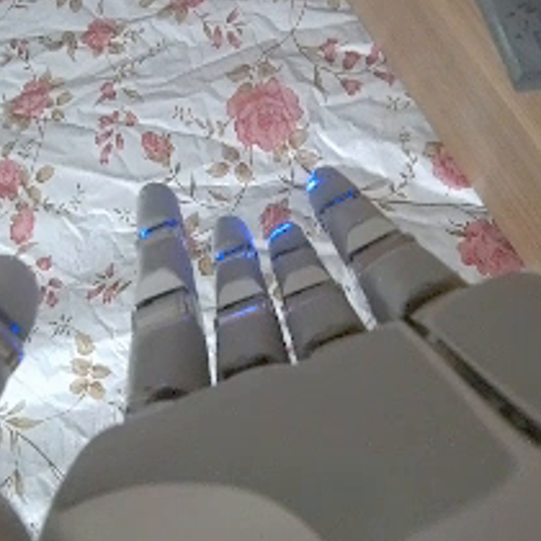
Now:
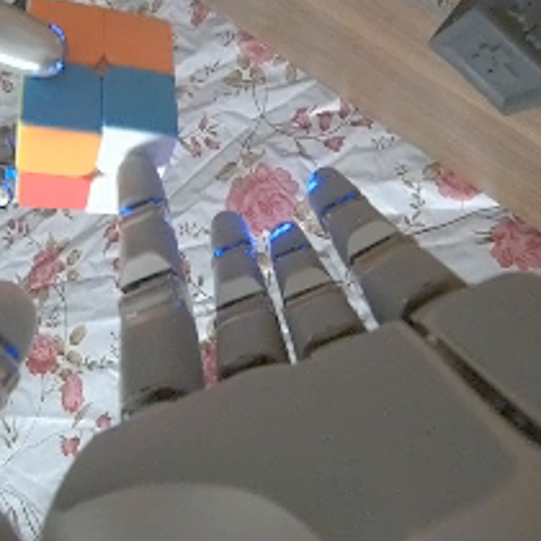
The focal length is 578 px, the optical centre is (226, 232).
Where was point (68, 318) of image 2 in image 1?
[40, 154]
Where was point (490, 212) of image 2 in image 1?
[472, 209]
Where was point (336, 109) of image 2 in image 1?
[365, 53]
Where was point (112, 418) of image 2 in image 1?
[53, 263]
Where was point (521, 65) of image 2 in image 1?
out of view
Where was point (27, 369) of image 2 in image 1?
out of view
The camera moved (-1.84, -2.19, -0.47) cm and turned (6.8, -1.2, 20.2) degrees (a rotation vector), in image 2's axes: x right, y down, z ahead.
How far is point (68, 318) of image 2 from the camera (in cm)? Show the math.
Match in image 1: (40, 154)
Lens distortion: small, but non-square pixels can throw off triangulation
Depth ≈ 71.1 cm
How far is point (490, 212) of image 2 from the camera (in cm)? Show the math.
Match in image 1: (472, 209)
Lens distortion: small
With the camera's turn undone = (472, 209) rotated by (-6.8, 1.2, -20.2) degrees = (473, 190)
Disparity in y = 190 - 212 = -22 px
Pixels from centre = 190 - 232 = -42 px
Depth = (focal length · move down - pixels from centre · move ahead) / disparity = (578 · (-2.19) - (-42) · (-0.47)) / (-22) = (-1265.82 - 19.74) / (-22) = -1285.56 / (-22) = 58.4 cm
